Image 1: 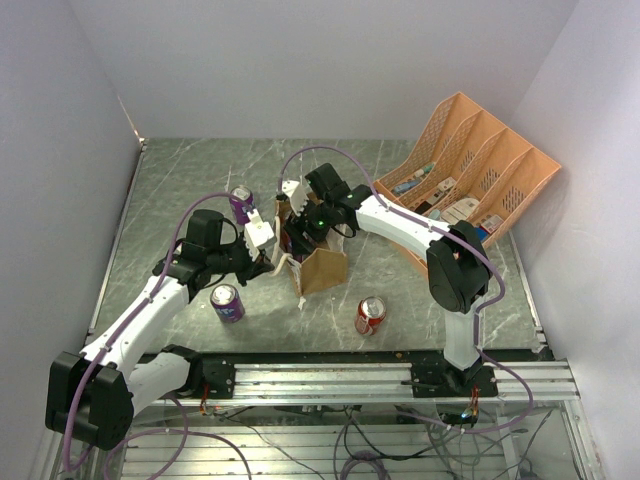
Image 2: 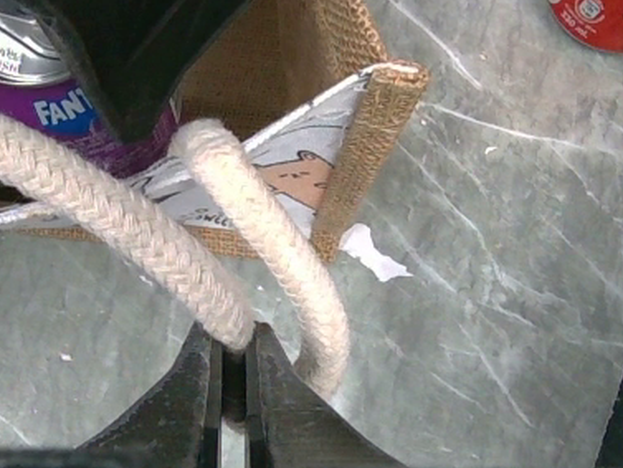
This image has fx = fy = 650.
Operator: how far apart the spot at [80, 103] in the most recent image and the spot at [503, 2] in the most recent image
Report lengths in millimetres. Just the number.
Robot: 229
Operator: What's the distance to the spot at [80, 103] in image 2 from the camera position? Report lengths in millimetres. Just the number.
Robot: 177
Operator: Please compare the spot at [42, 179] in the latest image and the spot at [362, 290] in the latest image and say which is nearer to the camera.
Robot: spot at [42, 179] in the latest image
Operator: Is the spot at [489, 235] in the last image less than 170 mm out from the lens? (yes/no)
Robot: no
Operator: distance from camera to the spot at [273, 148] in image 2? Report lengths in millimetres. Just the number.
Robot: 155
